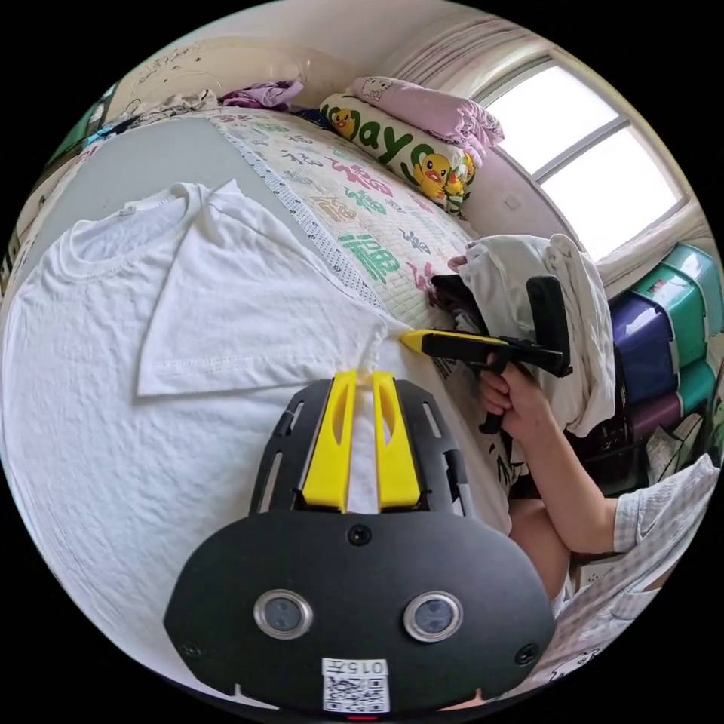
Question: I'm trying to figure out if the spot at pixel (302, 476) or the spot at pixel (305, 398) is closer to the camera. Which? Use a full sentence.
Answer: When the spot at pixel (302, 476) and the spot at pixel (305, 398) are compared by distance to the camera, the closer is the spot at pixel (302, 476).

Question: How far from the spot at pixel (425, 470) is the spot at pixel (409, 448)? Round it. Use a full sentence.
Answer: The distance separating the spot at pixel (409, 448) and the spot at pixel (425, 470) is roughly 0.01 m.

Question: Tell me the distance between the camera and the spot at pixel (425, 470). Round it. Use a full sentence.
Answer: The spot at pixel (425, 470) has a depth from the camera of 0.07 m.

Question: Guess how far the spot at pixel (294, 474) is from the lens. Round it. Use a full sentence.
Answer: In this image, the depth of the spot at pixel (294, 474) is roughly 0.07 m.

